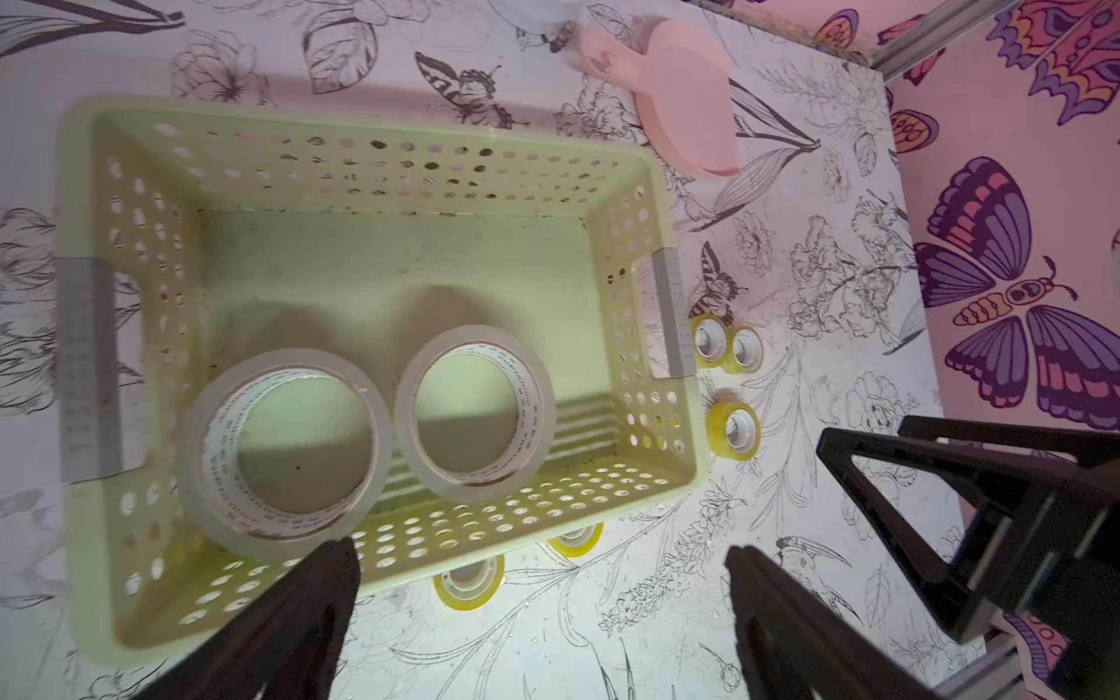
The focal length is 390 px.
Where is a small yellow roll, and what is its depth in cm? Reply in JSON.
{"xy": [709, 331], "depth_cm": 36.9}
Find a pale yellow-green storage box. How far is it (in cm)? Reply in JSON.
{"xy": [375, 229], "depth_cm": 27.1}
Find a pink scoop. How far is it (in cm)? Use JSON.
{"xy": [674, 79], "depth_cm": 38.5}
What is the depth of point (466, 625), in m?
0.262
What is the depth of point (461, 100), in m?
0.309
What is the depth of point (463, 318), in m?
0.285
